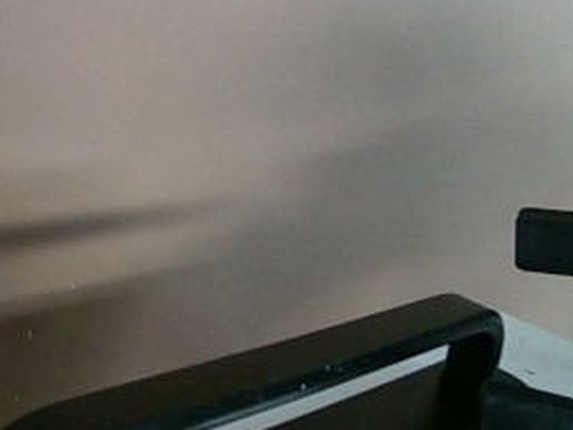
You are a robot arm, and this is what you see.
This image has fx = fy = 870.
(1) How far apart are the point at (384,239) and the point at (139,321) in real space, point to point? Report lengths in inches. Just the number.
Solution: 7.0
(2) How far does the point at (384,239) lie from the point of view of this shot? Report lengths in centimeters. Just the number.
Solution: 49.7
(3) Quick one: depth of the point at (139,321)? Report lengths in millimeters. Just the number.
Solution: 366
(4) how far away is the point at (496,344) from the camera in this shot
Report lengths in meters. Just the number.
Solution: 0.263
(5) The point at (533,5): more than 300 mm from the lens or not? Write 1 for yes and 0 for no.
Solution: 1
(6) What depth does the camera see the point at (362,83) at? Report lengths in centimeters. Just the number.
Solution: 42.8
